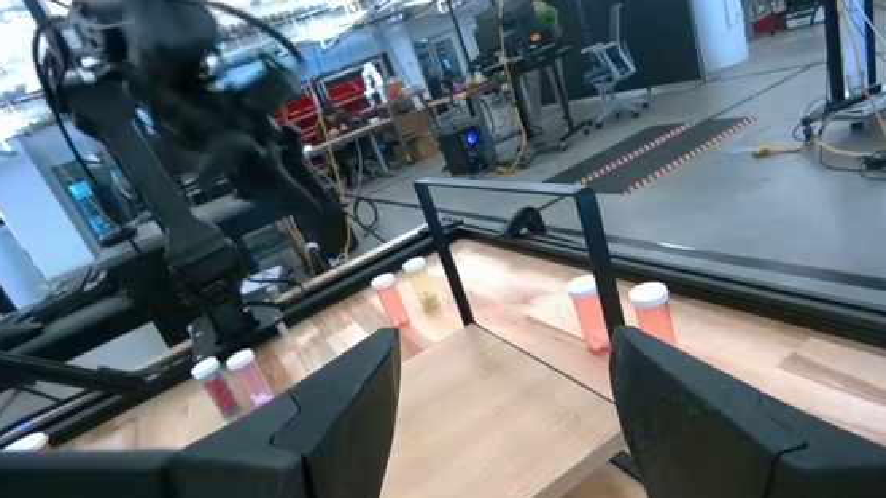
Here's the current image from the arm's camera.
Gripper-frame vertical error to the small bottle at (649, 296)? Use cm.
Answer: Down 8.4cm.
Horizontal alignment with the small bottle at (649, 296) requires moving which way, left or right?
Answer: Right.
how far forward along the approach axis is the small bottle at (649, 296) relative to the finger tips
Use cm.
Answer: 21.1cm.
